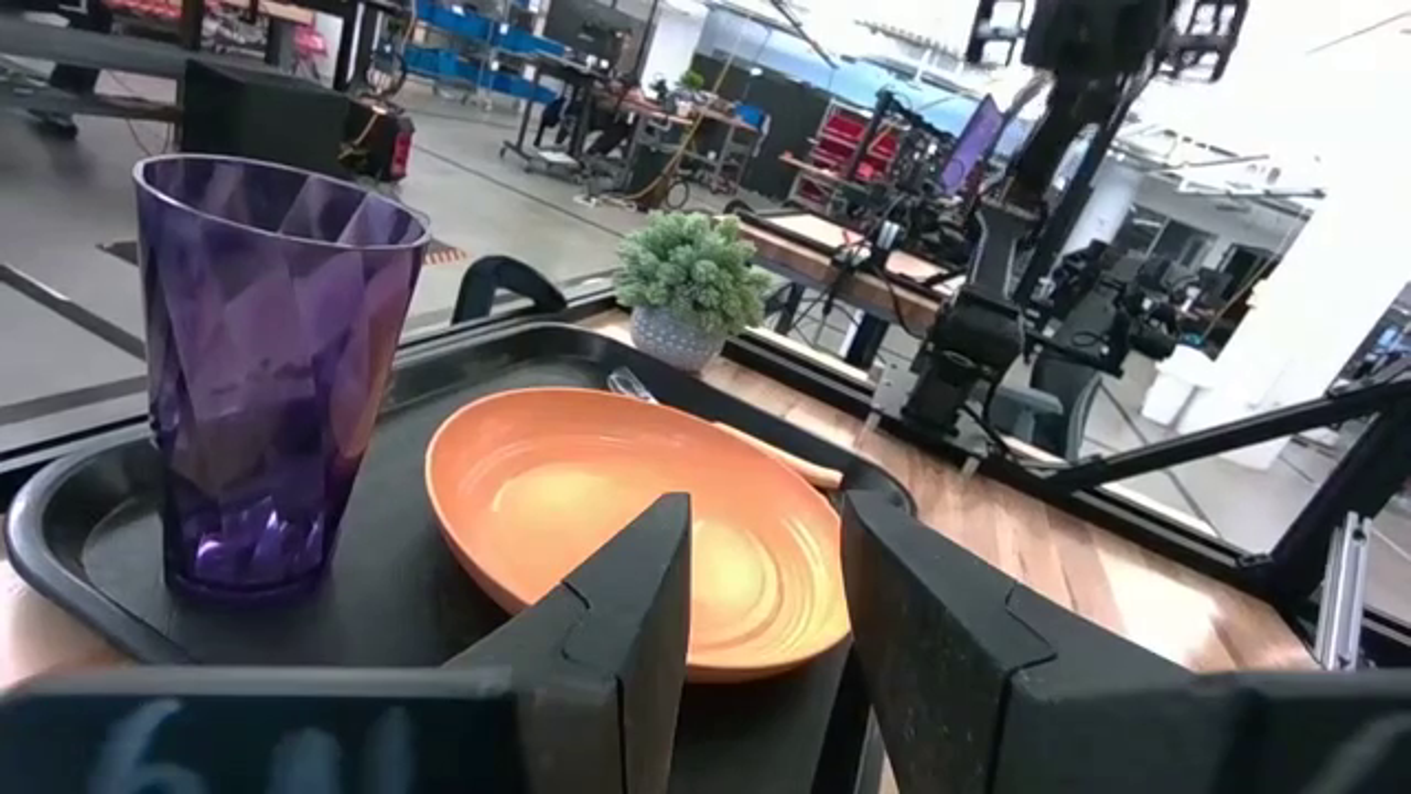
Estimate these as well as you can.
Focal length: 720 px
The longest side of the purple cup is approximately 168 mm.
Of the purple cup and the plate, nearest the camera position is the purple cup.
